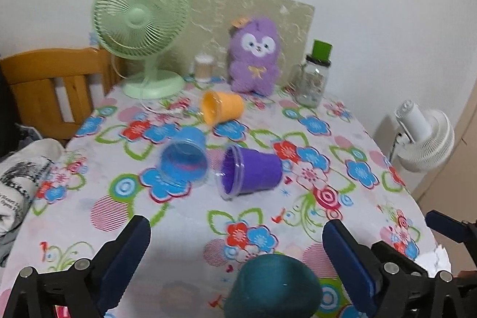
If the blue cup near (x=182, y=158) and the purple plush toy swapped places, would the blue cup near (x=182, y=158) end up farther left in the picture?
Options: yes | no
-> no
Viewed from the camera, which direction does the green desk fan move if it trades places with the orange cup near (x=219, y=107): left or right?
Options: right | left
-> right
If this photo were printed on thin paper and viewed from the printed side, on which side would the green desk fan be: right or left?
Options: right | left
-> left
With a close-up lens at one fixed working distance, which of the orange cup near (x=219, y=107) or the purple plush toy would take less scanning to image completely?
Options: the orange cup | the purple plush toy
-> the orange cup
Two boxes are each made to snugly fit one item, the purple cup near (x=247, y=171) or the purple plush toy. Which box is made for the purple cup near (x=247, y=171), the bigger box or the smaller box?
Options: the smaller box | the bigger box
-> the smaller box
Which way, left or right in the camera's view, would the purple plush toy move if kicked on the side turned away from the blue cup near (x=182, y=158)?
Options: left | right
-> left
